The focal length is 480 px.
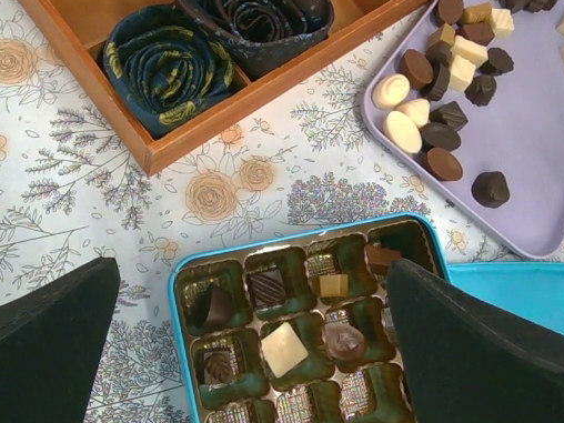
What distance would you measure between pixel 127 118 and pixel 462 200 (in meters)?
0.288

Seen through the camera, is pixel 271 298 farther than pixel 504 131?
No

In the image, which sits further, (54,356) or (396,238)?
(396,238)

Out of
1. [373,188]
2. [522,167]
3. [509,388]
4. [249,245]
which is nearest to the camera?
[509,388]

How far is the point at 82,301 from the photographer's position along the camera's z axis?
11.7 cm

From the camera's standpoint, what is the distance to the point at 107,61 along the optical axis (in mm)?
299

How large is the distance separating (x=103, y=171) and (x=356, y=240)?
0.614ft

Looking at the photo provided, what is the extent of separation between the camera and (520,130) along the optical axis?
463mm

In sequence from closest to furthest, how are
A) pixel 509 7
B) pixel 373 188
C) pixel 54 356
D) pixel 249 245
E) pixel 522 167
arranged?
pixel 54 356 < pixel 249 245 < pixel 373 188 < pixel 522 167 < pixel 509 7

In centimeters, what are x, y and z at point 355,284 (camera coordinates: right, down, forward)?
(5.1, 5.1, 33.5)

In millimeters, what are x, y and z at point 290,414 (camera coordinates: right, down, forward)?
(5, 137, 324)

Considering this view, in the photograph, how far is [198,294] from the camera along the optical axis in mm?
302

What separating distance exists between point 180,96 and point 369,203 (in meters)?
0.174

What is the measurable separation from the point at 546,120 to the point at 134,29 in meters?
0.394

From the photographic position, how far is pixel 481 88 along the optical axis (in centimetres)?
44.3

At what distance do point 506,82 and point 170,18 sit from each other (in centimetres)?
33.2

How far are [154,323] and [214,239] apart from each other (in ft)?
0.240

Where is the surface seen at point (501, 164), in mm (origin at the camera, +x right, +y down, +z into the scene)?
(201, -43, 445)

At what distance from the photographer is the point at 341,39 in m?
0.378

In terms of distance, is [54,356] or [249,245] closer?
[54,356]

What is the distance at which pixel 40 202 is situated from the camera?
0.323 meters

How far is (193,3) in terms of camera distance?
0.294m

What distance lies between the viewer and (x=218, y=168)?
368mm
